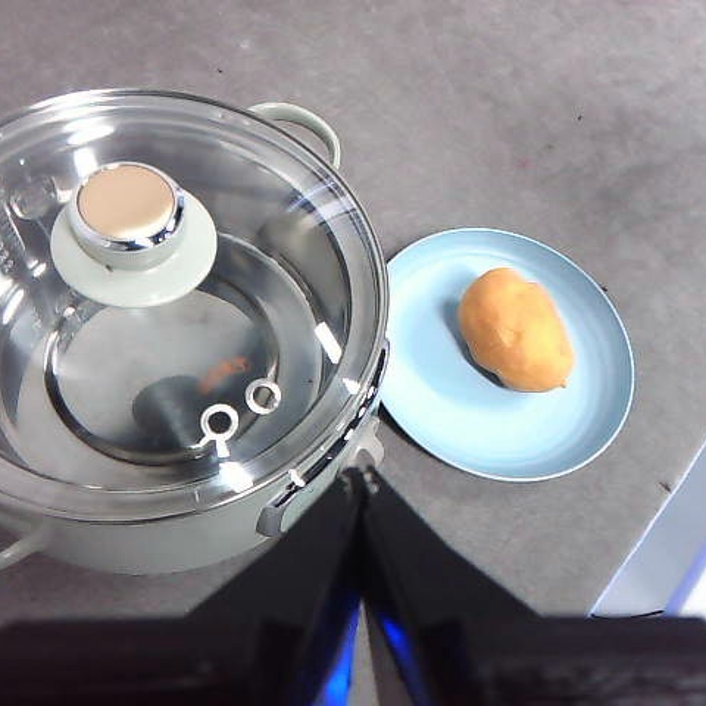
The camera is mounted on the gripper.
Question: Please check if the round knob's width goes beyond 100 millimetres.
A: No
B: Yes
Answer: A

